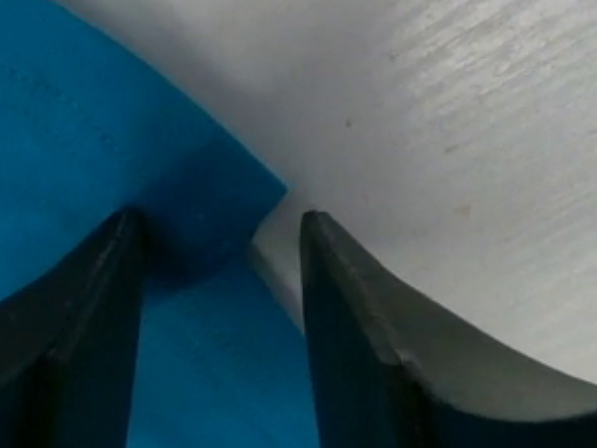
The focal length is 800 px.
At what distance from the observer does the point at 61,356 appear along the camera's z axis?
3.20 inches

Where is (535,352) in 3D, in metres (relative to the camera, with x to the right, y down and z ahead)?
(0.046, 0.025, 0.164)

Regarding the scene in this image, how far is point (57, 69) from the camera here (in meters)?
0.133

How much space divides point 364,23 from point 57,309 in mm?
71

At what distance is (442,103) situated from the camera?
0.140 metres

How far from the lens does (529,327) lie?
16.1 centimetres

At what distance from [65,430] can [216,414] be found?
0.090 m

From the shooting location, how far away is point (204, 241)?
149 millimetres

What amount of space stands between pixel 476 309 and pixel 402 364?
83 millimetres

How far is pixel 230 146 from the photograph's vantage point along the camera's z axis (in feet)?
0.460

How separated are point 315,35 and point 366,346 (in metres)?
0.065

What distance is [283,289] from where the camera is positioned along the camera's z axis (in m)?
0.157

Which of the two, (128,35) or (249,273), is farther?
(249,273)

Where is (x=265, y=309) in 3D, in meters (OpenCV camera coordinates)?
(-0.007, 0.016, 0.158)

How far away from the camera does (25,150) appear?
5.57 inches

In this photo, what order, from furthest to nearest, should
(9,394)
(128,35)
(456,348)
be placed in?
(128,35), (456,348), (9,394)

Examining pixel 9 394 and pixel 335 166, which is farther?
pixel 335 166

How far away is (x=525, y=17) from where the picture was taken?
133 millimetres

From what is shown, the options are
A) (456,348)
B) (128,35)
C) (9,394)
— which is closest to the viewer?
(9,394)

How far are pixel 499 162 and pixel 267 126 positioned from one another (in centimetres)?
4.2

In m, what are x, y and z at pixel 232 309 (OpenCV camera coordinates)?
(-0.013, 0.016, 0.157)

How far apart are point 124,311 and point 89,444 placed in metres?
0.030
